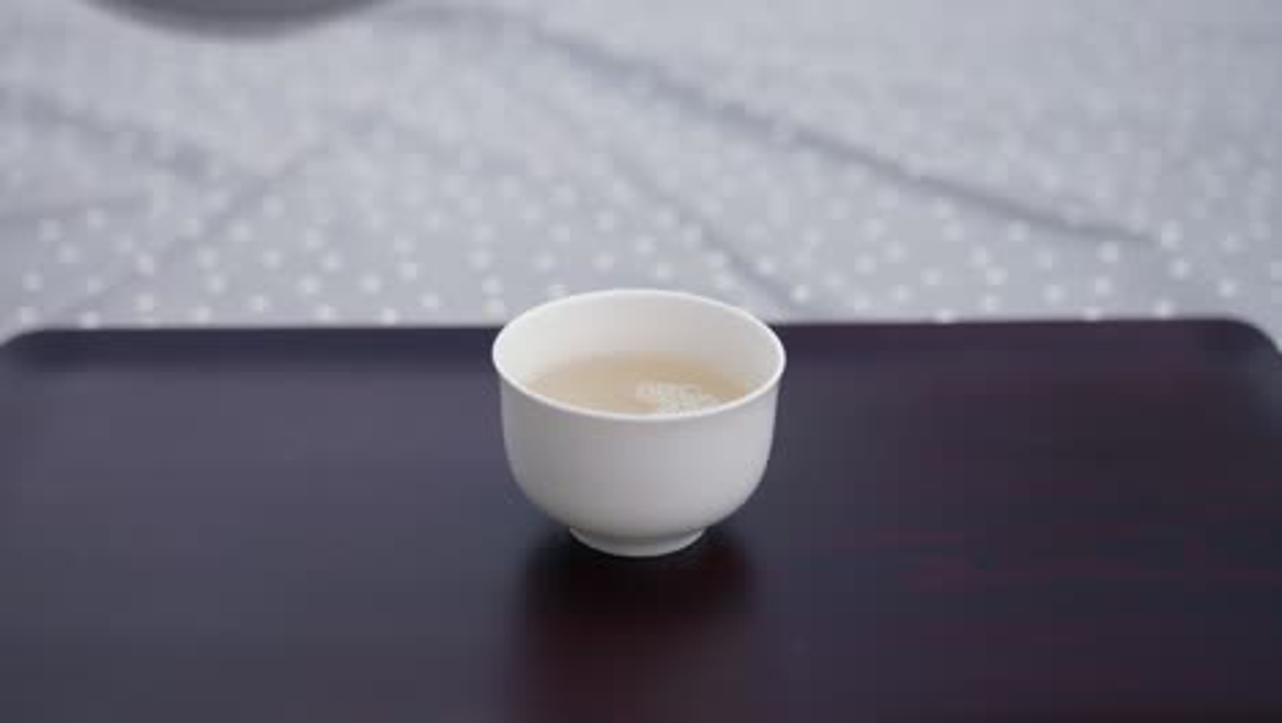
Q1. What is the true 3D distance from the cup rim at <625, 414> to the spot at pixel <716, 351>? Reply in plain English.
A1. I get 7.1 cm.

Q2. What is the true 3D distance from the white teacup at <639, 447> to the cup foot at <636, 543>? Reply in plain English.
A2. I get 4.2 cm.

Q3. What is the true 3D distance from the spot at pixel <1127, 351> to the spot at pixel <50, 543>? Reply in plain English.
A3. I get 37.6 cm.

